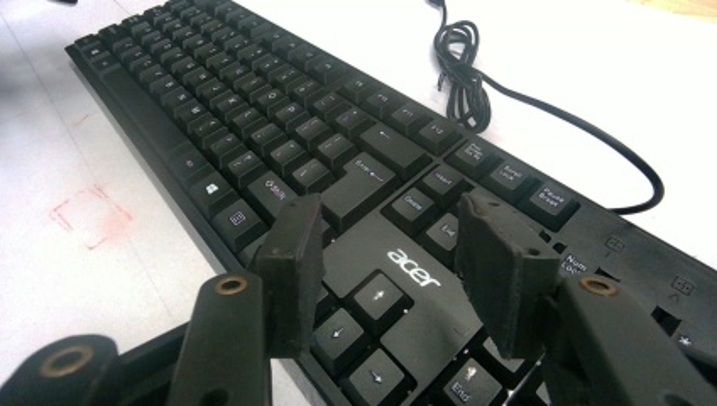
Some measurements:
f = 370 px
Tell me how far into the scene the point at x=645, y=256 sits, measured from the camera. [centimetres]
13.4cm

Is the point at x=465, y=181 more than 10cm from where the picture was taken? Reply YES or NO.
YES

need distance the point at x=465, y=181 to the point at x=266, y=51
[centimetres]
16.2cm

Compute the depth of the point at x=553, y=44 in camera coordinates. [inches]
10.4in

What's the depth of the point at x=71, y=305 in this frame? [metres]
0.159m

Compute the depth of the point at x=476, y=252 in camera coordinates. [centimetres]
8.9cm

